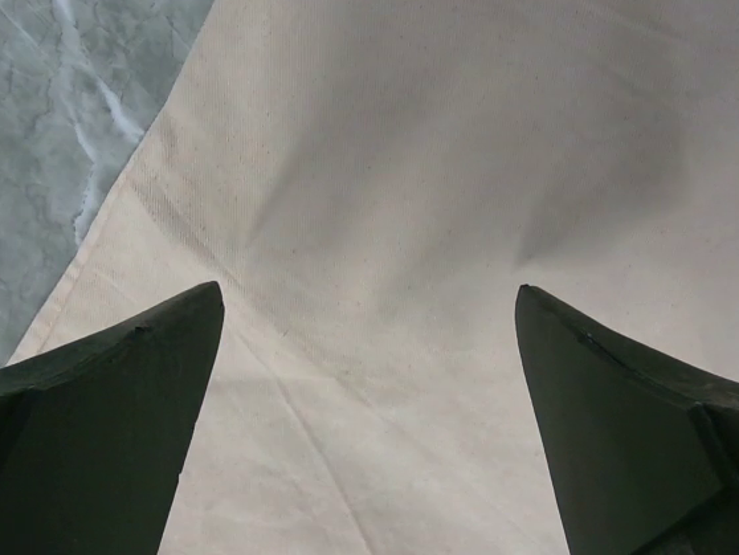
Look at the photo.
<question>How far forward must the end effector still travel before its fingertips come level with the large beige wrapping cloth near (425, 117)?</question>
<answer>4 cm.</answer>
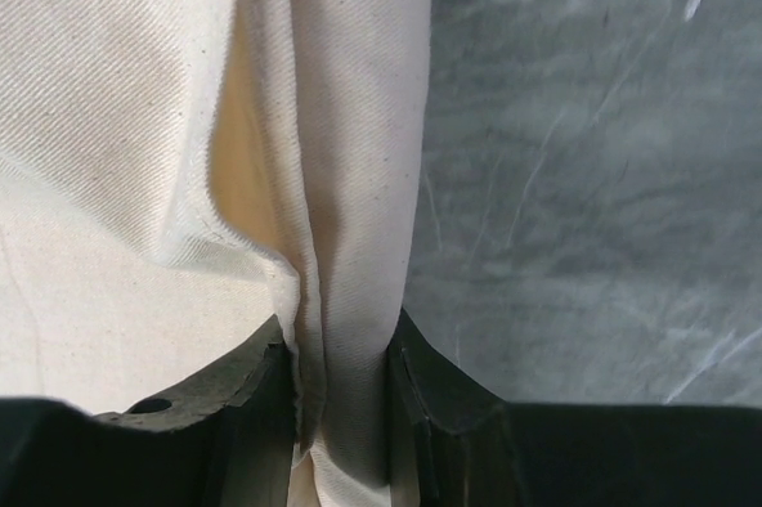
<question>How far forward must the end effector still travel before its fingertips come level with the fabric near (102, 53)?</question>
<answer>5 cm.</answer>
